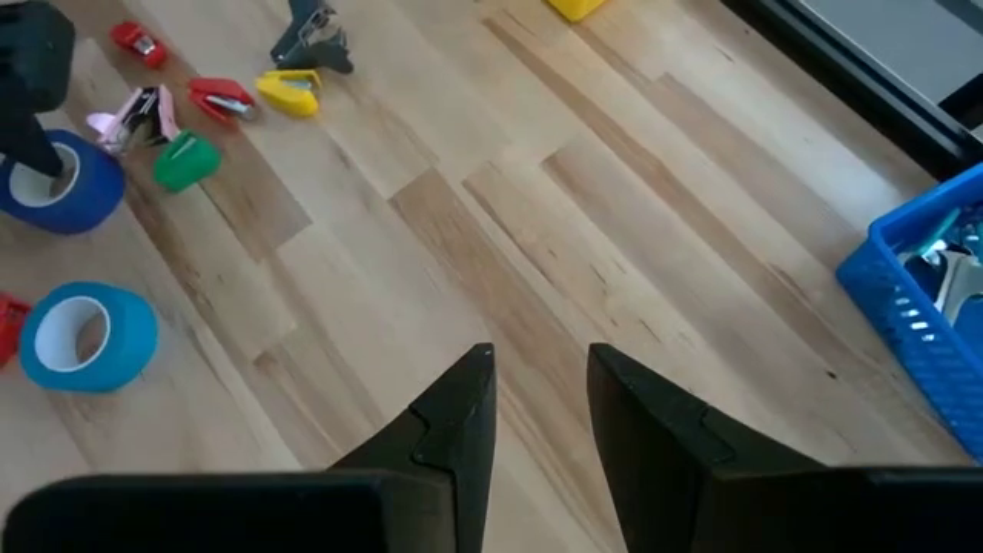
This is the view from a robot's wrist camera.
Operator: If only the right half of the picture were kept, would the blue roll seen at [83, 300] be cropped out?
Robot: yes
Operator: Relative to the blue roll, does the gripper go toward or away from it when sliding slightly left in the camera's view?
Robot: toward
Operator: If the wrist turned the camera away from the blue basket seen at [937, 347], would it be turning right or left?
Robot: left
